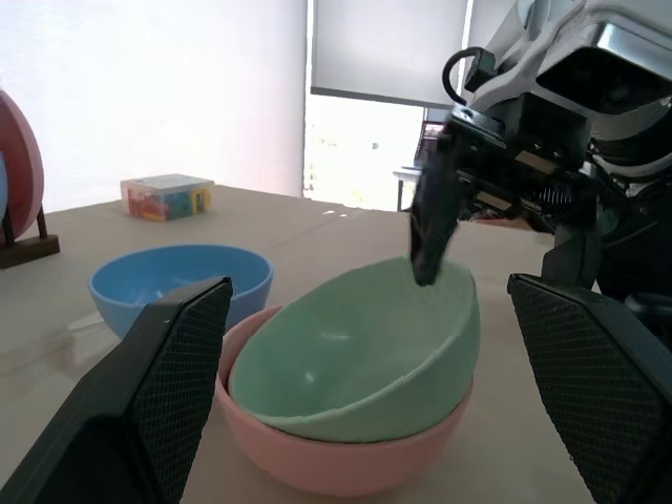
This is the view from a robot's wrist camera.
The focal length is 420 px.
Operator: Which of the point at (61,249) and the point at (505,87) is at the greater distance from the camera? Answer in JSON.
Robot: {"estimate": "point at (61,249)"}
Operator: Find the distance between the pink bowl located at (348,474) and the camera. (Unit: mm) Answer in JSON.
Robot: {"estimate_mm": 169}
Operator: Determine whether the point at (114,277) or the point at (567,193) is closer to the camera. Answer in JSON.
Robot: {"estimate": "point at (567,193)"}
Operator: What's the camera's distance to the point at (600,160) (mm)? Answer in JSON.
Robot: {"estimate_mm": 301}
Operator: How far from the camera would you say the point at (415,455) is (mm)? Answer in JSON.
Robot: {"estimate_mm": 174}
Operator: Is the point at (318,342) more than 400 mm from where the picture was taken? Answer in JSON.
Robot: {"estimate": false}
